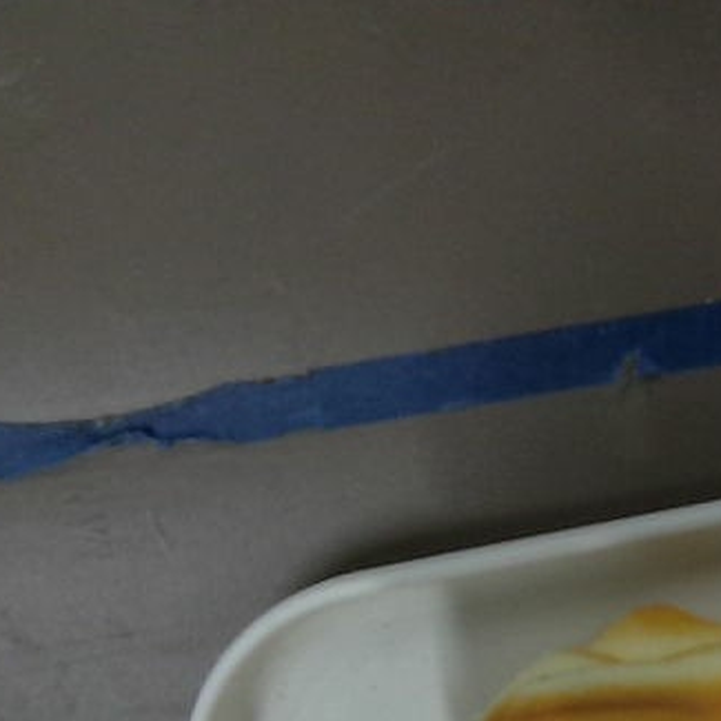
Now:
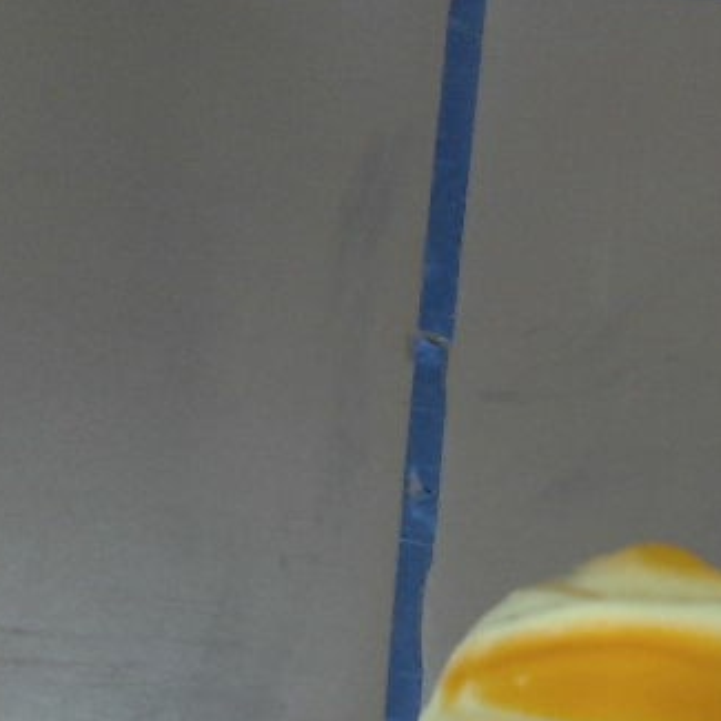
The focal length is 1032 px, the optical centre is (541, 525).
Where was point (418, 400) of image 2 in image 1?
out of view
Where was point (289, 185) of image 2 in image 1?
out of view
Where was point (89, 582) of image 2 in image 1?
out of view
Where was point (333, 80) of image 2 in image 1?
out of view
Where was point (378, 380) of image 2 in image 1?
out of view
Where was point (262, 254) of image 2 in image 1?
out of view
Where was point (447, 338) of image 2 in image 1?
out of view
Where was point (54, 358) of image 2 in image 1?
out of view
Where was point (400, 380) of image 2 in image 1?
out of view
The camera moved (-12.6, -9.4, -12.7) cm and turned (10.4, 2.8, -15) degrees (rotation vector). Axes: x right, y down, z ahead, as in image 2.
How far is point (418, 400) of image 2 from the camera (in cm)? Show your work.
In image 1: out of view, so can't triangulate
Depth ≈ 28.7 cm
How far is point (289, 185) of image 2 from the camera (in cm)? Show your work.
In image 1: out of view, so can't triangulate
Depth ≈ 28.4 cm
